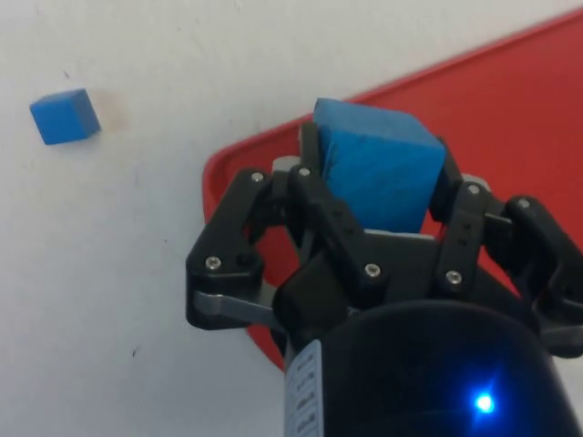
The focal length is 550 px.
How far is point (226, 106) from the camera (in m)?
0.391
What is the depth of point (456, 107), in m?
0.388
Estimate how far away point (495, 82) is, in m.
0.380
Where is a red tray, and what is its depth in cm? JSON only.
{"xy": [510, 101], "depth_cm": 38.6}
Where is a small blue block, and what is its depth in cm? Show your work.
Position in the image: (66, 115)
Endpoints: (37, 128), (93, 107)
Size in pixels = √((93 − 37)² + (128 − 107)²) = 60 px
Physical size ≈ 3.9 cm
Distance = focal length × physical size / size in pixels = 550 × 3.9 / 60 = 35.8 cm
